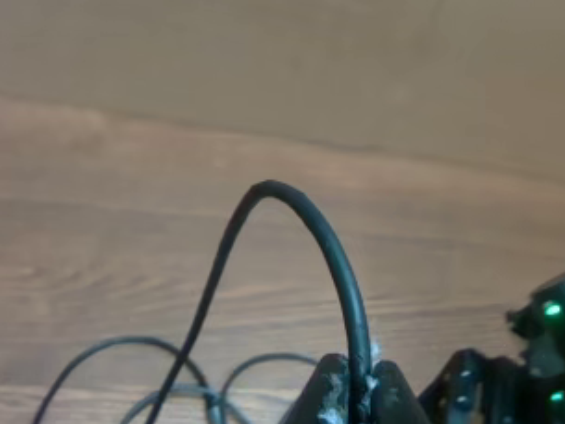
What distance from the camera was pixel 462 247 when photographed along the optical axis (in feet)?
2.545

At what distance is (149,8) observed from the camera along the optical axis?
0.688 metres

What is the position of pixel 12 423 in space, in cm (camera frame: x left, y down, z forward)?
(21.1, 16.6, 52.1)

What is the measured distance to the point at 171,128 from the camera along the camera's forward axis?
0.799m

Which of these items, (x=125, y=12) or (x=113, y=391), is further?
(x=125, y=12)

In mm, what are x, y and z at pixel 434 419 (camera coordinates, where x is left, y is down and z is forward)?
(-125, 170, 490)

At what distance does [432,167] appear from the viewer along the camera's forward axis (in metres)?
0.876

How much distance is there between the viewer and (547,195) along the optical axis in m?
0.900

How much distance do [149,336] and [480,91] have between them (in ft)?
1.720

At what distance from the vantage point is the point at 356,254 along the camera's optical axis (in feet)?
2.381

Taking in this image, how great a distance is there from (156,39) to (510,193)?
546mm

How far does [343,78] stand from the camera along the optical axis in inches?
30.32

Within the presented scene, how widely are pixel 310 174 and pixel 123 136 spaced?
23.8 cm

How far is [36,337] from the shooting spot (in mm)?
572

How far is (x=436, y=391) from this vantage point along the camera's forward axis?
1.653 feet

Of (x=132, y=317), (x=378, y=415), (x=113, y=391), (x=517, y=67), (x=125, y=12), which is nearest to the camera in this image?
(x=378, y=415)

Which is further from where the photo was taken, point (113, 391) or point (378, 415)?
point (113, 391)

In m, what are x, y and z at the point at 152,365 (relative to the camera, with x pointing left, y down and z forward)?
(0.115, 0.139, 0.578)

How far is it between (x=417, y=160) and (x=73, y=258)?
489 millimetres

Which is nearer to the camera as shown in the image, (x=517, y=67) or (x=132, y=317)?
(x=132, y=317)

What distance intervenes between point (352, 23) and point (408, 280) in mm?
317

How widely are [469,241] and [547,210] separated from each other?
180 mm

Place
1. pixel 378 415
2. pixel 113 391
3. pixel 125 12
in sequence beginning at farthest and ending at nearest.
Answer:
pixel 125 12
pixel 113 391
pixel 378 415
